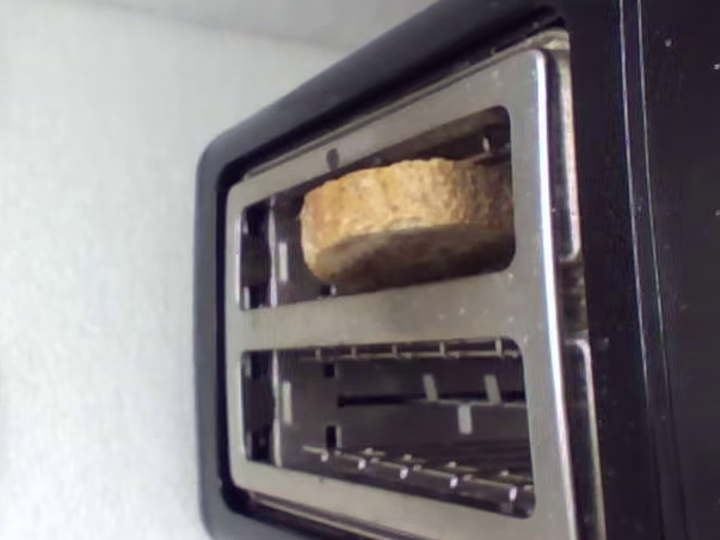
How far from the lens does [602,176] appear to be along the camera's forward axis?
0.215 m

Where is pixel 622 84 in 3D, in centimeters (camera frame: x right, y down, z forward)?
(6.0, -4.3, 21.2)

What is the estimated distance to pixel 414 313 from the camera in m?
0.279

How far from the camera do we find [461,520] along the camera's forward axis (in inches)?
10.28

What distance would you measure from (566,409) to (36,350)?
0.290 meters

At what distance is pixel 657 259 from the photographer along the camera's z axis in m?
0.202

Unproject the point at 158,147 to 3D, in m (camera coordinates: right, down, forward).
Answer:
(-0.116, -0.071, 0.500)

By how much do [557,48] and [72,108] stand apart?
32.3cm

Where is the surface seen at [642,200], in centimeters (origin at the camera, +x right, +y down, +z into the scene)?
(6.3, -1.6, 20.6)

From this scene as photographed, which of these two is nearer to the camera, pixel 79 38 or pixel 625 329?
pixel 625 329

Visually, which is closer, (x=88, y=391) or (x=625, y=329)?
(x=625, y=329)

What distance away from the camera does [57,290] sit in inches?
17.33

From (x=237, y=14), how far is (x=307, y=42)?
6.0 cm

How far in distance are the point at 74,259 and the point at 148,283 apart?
1.63 inches

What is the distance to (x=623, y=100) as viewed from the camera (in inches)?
8.30

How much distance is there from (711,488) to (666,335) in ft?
0.105

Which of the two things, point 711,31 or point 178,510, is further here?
point 178,510

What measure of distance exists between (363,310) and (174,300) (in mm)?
197

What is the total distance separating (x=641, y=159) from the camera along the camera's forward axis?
8.12 inches

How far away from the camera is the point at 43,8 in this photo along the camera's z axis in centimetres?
48.8

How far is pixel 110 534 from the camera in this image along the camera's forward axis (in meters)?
0.414
